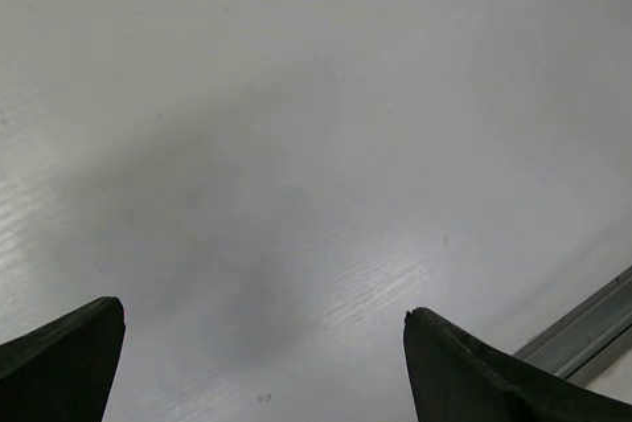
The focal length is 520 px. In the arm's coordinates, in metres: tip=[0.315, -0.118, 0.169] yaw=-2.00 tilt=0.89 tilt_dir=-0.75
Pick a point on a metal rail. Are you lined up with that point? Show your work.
Metal rail: at (630, 307)
Spot straight below the gripper: (171, 272)
Gap right in the picture ≈ 0.394 m
Gap up in the picture ≈ -0.042 m
Picture right, in the arm's axes = (cos(yaw), sin(yaw)) = (cos(-2.00), sin(-2.00)) = (-0.416, -0.909)
Picture up, in the arm's axes = (-sin(yaw), cos(yaw)) = (0.909, -0.416)
Move = gap right * picture right + gap up * picture up = 0.394 * (-0.416, -0.909) + (-0.042) * (0.909, -0.416) = (-0.202, -0.341) m
New position = tip + move = (0.315, -0.118) + (-0.202, -0.341) = (0.113, -0.459) m
Length of the move = sqrt((-0.202)^2 + (-0.341)^2) = 0.396 m
Lined up (within 0.02 m)? 0.396 >= 0.02, so no
